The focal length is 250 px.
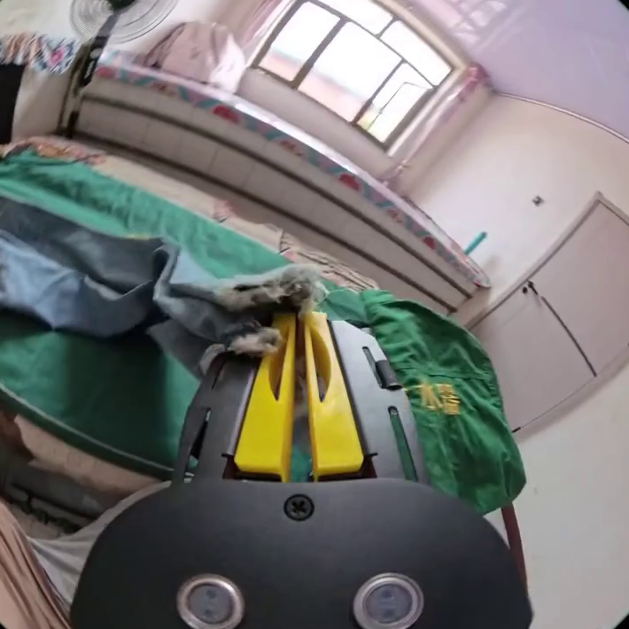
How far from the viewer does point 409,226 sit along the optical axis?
7.458 feet

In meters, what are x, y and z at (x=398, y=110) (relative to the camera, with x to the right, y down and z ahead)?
(1.524, -3.674, 3.537)

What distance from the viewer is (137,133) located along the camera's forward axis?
4.221 ft

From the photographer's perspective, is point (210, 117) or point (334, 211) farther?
point (334, 211)

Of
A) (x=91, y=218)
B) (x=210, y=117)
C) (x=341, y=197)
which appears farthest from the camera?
(x=341, y=197)

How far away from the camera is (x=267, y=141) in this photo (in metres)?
1.566

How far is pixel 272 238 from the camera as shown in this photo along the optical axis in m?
1.329

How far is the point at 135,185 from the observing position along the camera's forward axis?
38.05 inches

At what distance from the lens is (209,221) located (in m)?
1.070

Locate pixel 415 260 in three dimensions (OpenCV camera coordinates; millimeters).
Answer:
(1107, -593, 2620)

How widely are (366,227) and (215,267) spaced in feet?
5.538

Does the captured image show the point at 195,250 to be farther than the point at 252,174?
No

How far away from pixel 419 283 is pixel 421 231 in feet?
2.391

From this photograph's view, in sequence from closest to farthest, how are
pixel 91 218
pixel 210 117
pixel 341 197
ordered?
pixel 91 218, pixel 210 117, pixel 341 197

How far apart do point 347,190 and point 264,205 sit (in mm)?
698

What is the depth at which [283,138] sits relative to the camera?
5.151ft

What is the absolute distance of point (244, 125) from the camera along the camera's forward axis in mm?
1451

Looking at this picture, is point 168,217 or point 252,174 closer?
point 168,217

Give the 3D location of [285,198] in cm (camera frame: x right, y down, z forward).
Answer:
(-23.0, -94.4, 191.3)

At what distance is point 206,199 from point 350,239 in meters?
1.422

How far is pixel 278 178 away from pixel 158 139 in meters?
0.982

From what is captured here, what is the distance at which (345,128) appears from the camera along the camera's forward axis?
11.794 feet

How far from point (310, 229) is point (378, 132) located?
10.709ft
